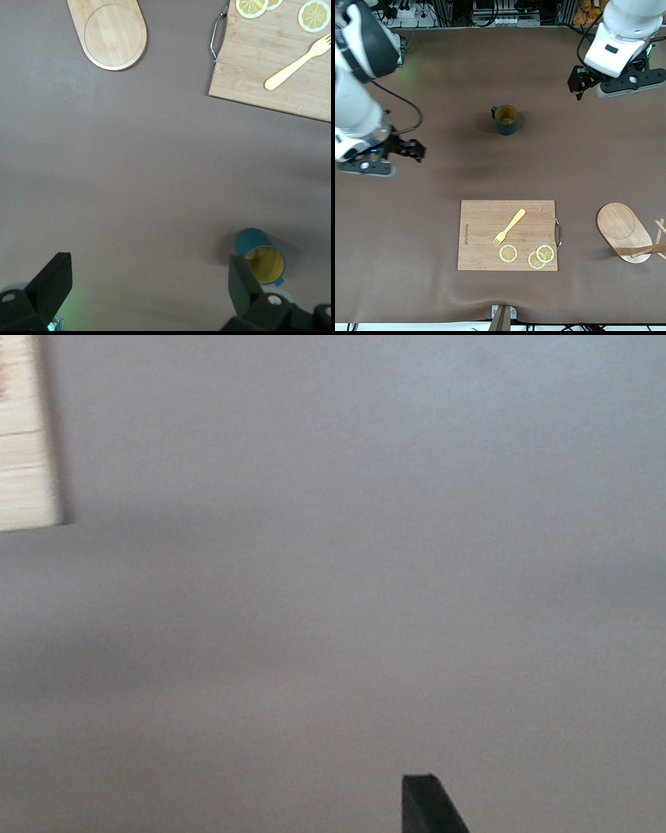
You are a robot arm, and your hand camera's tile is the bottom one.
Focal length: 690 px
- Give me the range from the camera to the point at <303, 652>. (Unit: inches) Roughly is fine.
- About 19 inches
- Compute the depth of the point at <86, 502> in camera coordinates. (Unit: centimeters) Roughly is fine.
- About 45 centimeters
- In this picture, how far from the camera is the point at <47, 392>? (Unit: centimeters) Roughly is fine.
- About 43 centimeters
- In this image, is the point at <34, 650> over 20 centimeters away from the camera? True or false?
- True
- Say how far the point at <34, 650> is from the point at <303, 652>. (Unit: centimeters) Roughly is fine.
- About 19 centimeters
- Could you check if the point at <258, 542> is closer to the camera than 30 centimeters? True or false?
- False
